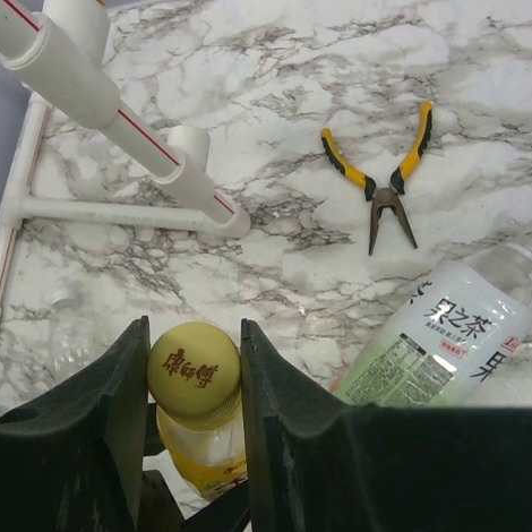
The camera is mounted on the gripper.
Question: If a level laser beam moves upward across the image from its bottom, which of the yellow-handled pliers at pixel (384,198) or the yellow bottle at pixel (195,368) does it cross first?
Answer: The yellow bottle

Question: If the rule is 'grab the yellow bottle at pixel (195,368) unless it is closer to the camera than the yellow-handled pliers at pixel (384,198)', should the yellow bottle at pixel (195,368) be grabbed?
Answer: No

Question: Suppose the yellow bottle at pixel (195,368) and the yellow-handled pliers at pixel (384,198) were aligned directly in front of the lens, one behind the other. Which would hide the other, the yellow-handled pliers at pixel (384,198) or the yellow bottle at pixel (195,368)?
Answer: The yellow bottle

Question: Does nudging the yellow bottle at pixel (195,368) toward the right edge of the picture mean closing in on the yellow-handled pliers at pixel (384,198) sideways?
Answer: Yes

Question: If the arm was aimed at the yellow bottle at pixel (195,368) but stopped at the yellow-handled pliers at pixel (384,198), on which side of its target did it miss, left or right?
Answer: Right

